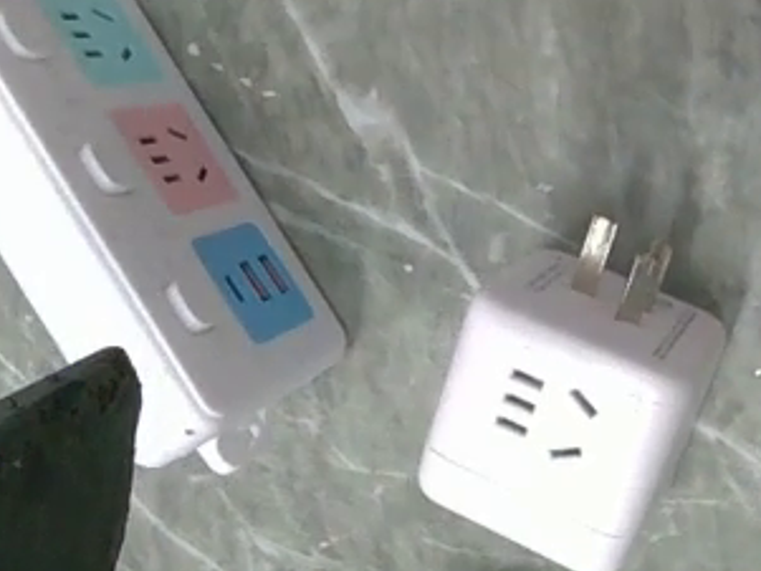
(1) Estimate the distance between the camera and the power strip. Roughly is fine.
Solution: 278 millimeters
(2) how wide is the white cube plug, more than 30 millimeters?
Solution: yes
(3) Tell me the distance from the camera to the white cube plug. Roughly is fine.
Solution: 248 millimeters
